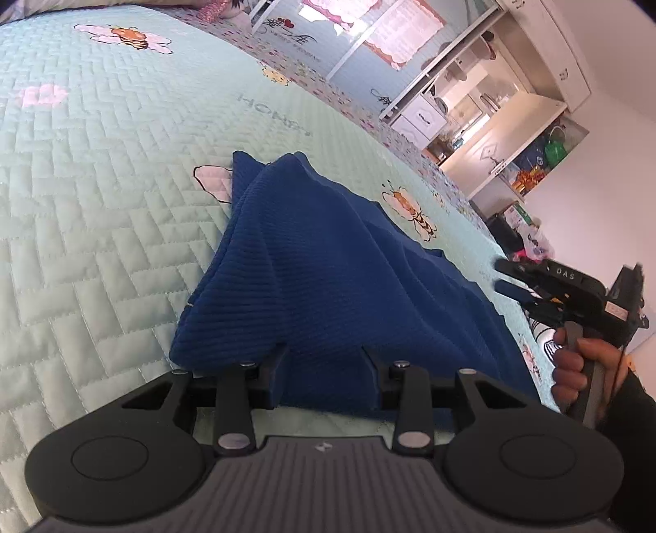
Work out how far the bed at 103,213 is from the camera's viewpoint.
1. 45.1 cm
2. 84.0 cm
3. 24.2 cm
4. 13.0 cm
4

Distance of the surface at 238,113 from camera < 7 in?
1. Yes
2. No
2

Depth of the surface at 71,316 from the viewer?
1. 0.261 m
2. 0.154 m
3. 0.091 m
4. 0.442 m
3

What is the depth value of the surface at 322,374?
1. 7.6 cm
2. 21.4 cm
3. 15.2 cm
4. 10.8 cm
3

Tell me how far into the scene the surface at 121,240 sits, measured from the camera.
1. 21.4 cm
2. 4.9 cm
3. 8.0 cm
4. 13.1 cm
4

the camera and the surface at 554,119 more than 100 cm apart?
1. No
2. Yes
2

